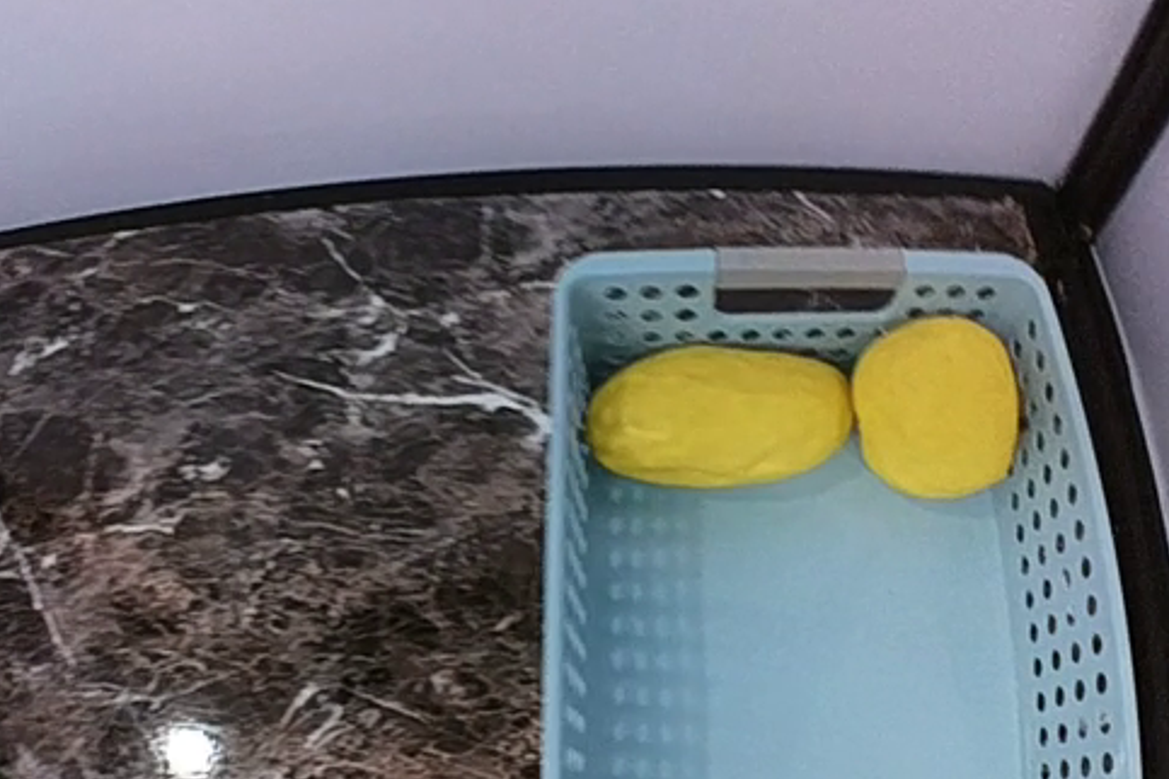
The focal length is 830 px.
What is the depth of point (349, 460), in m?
0.398
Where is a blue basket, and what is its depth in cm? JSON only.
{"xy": [790, 661], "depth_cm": 32.9}
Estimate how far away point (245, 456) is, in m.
0.406
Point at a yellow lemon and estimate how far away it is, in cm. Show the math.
Pixel: (698, 414)
Edge pixels: (720, 347), (720, 485)
Size in pixels = 485 - 347 = 138 px
Real size ≈ 5.8 cm
Depth = focal length × real size / size in pixels = 830 × 5.8 / 138 = 34.9 cm
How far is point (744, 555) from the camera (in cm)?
35.1
